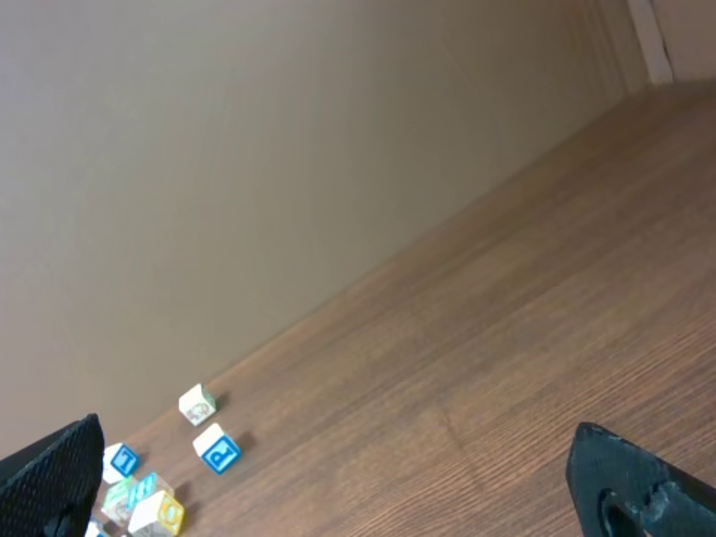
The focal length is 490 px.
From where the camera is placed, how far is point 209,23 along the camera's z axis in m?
0.523

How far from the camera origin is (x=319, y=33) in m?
0.553

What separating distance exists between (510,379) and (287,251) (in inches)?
13.58

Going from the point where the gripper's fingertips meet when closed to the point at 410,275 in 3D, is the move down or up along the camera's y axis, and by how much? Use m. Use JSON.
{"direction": "up", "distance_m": 0.027}

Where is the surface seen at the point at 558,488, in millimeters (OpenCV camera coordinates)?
(110, 121, 271)

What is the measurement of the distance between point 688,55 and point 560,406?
1.727 feet

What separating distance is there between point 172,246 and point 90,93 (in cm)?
19.1

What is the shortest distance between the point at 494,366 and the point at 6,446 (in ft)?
2.056

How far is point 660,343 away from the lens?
12.34 inches

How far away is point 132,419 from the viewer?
0.633m

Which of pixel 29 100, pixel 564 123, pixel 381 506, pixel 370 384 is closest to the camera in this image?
pixel 381 506

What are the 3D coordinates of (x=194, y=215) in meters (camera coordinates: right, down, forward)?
(-0.198, -0.064, 0.577)

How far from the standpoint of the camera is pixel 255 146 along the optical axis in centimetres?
57.1

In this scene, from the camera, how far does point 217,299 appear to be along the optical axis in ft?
2.011

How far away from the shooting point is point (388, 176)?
61.8 centimetres

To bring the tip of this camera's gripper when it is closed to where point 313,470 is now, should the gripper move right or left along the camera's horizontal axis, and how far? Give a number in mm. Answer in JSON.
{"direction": "left", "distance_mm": 31}

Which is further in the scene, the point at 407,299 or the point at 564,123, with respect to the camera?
the point at 564,123

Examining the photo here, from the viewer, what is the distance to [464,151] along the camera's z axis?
0.632 metres

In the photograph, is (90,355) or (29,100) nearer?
(29,100)

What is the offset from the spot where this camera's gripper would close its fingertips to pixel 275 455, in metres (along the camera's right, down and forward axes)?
(-0.069, 0.132, 0.332)

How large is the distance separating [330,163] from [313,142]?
3.2cm

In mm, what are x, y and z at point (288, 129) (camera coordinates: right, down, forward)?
(-83, -166, 574)

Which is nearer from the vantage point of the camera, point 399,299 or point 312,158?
point 399,299

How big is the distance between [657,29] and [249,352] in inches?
26.14

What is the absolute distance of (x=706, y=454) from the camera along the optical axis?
0.806 feet

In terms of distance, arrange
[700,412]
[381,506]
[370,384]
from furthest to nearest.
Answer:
[370,384]
[381,506]
[700,412]

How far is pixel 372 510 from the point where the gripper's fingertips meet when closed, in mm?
262
